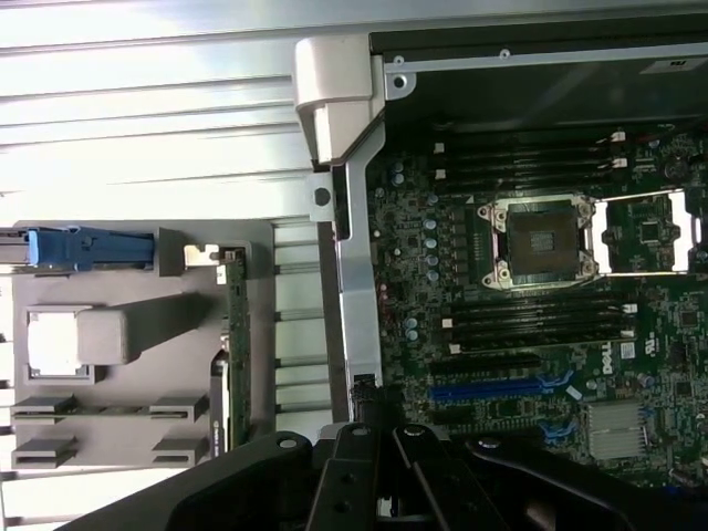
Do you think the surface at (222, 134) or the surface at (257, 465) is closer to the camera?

surface at (257, 465)

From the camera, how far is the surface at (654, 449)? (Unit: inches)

14.2

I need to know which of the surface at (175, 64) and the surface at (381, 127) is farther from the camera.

surface at (175, 64)

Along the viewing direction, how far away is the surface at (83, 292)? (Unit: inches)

14.3

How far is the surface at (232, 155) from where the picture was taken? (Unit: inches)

14.4

